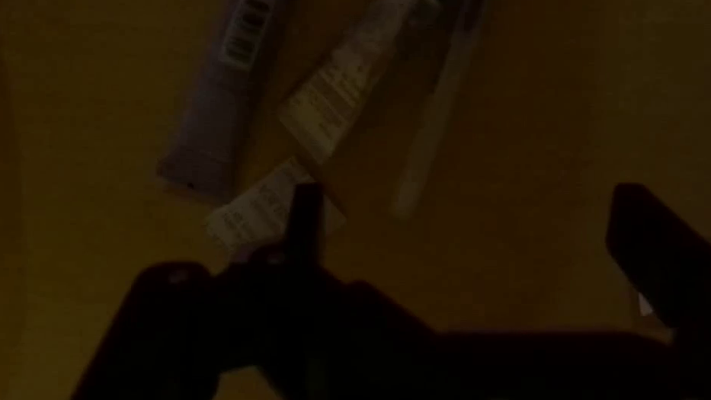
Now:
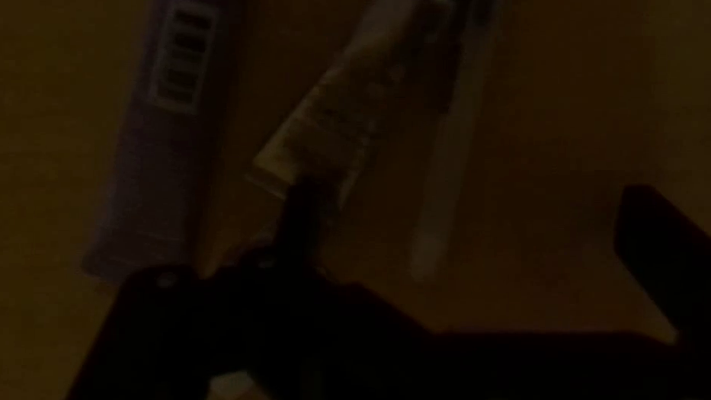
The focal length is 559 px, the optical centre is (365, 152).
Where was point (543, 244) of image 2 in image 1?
[495, 203]
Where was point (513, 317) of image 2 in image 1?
[466, 255]
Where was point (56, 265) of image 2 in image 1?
[138, 167]
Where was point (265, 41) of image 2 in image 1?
[306, 24]
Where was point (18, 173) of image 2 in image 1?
[121, 97]
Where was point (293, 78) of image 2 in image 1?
[323, 54]
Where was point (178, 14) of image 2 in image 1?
out of view
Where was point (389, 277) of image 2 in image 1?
[375, 211]
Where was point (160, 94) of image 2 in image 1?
[228, 54]
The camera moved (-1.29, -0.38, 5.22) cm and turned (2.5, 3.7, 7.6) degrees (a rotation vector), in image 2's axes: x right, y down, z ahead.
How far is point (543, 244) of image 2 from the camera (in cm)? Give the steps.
Match in image 1: (495, 203)
Lens distortion: small
Without the rotation = (495, 203) rotated by (-2.5, -3.7, -7.6) degrees = (465, 212)
Parallax in x = 465 − 543 = -78 px
Pixels from centre = 465 − 365 = 100 px
Depth = (focal length × move right − pixels from centre × move ahead) ÷ parallax = (559 × (-1.29) − 100 × 5.22) ÷ (-78) = (-721.11 − 522) ÷ (-78) = -1243.11 ÷ (-78) = 15.9 cm
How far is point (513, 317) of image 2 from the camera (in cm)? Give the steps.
Match in image 1: (466, 255)
Lens distortion: small
Without the rotation = (466, 255) rotated by (-2.5, -3.7, -7.6) degrees = (444, 267)
Parallax in x = 444 − 513 = -69 px
Pixels from centre = 444 − 365 = 79 px
Depth = (focal length × move right − pixels from centre × move ahead) ÷ parallax = (559 × (-1.29) − 79 × 5.22) ÷ (-69) = (-721.11 − 412.38) ÷ (-69) = -1133.49 ÷ (-69) = 16.4 cm
